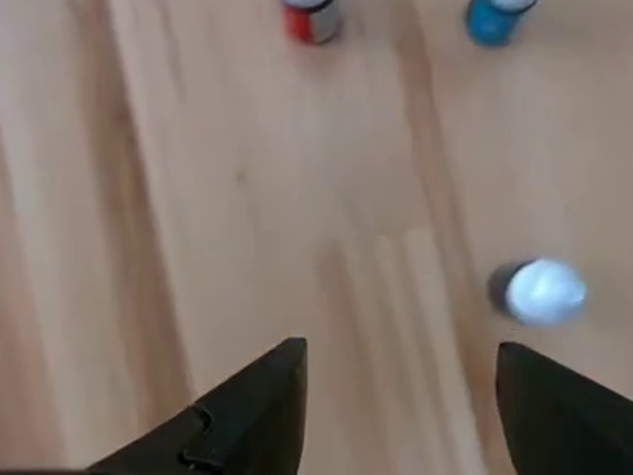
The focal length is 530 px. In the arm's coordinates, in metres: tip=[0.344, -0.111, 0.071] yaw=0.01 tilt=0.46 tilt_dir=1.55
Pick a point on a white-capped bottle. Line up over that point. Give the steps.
White-capped bottle: pixel (541, 291)
Spot straight below the gripper: (393, 358)
Gap right in the picture ≈ 0.035 m
Gap up in the picture ≈ 0.018 m
Picture right, in the arm's axes = (cos(yaw), sin(yaw)) = (cos(0.01), sin(0.01)) = (1.000, 0.010)
Picture up, in the arm's axes = (-sin(yaw), cos(yaw)) = (-0.010, 1.000)
Move = gap right * picture right + gap up * picture up = 0.035 * (1.000, 0.010) + 0.018 * (-0.010, 1.000) = (0.035, 0.018) m
Goal = tip + move = (0.344, -0.111) + (0.035, 0.018) = (0.379, -0.093) m
Length of the move = sqrt(0.035^2 + 0.018^2) = 0.039 m
Already lined up (within 0.02 m)? 0.039 >= 0.02, so no
